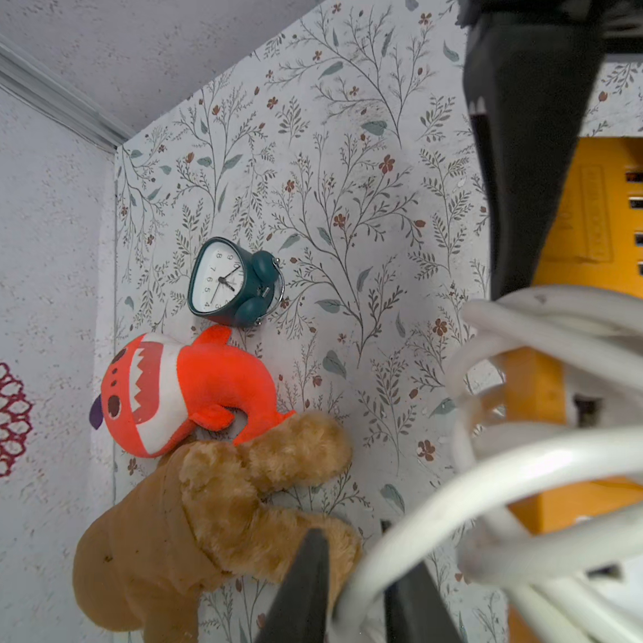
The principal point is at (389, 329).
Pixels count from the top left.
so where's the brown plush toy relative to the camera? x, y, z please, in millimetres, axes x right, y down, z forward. [-138, 150, 299]
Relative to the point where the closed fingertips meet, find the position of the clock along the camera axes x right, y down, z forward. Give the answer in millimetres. [-141, -98, 317]
